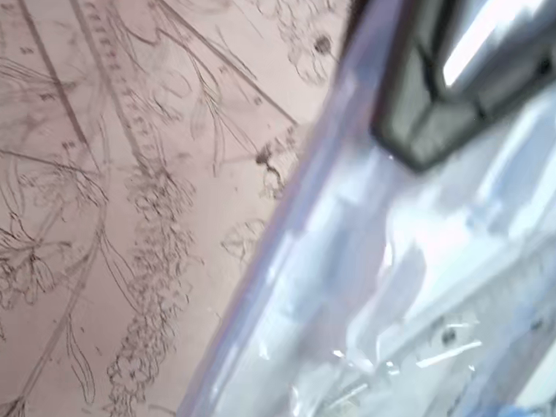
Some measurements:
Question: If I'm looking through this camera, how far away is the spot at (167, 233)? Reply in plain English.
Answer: Roughly 31.8 centimetres from the viewpoint.

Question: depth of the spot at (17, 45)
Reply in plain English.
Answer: 34.4 centimetres or so.

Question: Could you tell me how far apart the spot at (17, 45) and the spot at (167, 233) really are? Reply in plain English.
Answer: Roughly 14.5 centimetres in a straight line.

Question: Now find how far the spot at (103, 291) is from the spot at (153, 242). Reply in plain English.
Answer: They're about 4.2 centimetres apart.

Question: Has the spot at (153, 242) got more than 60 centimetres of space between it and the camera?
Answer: no

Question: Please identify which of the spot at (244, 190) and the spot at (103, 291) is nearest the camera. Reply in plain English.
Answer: The spot at (103, 291) sits closer.

